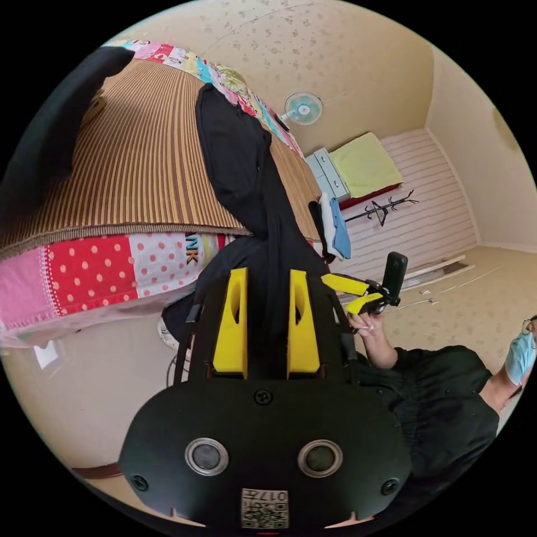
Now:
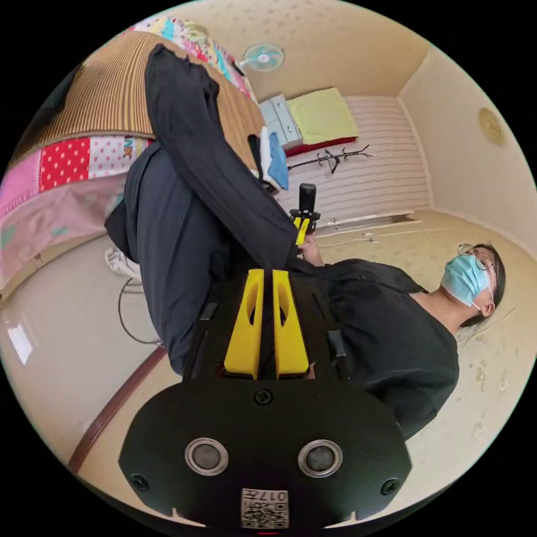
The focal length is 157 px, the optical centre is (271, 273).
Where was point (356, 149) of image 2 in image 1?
[402, 196]
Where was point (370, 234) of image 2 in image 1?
[428, 293]
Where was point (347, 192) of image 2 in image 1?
[397, 244]
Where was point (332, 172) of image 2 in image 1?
[381, 224]
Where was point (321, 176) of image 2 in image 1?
[371, 229]
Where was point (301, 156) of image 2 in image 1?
[349, 210]
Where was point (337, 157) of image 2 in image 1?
[385, 208]
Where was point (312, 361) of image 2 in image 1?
on the gripper
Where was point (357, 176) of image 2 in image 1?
[406, 225]
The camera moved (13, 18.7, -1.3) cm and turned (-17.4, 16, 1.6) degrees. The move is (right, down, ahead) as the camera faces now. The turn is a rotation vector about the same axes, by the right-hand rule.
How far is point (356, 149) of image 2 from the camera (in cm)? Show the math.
In image 1: (402, 196)
Lens distortion: too large to triangulate
Depth by eye ≈ 190.3 cm
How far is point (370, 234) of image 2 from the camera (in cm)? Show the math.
In image 1: (428, 293)
Lens distortion: too large to triangulate
Depth by eye ≈ 157.2 cm
